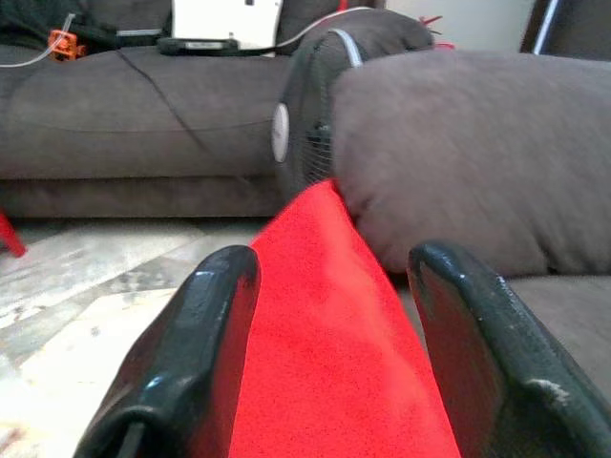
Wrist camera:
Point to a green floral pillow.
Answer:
This image doesn't seem to have a green floral pillow in it.
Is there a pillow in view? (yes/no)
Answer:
yes
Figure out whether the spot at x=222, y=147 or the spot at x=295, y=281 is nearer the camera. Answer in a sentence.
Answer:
Checking the spot at x=295, y=281 against the spot at x=222, y=147, the one with less depth is the spot at x=295, y=281.
